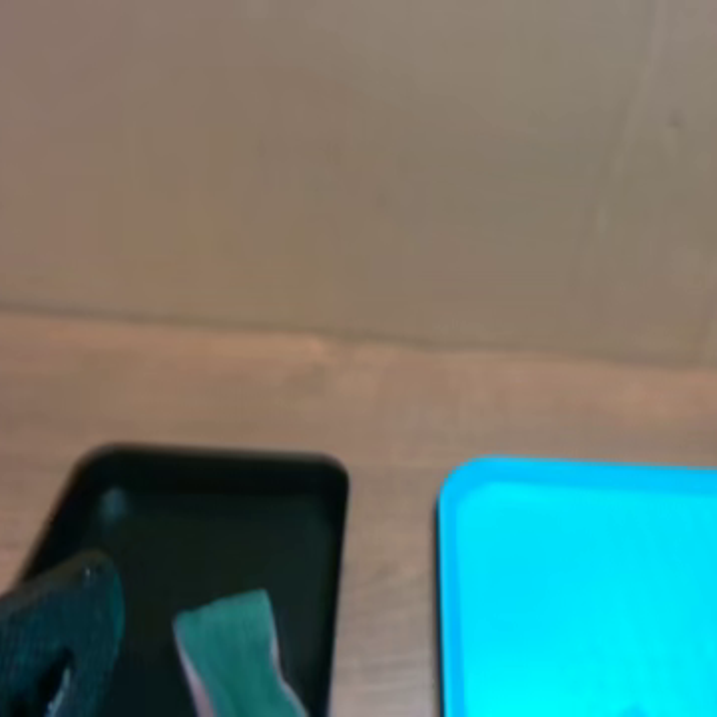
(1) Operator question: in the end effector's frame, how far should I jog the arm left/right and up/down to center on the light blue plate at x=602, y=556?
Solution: Right 5 in; down 10 in
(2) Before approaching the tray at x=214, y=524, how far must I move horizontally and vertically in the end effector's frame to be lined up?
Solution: Left 6 in; down 9 in
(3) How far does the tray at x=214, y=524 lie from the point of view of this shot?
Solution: ~18 in
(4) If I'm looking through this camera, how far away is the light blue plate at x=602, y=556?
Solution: ~18 in
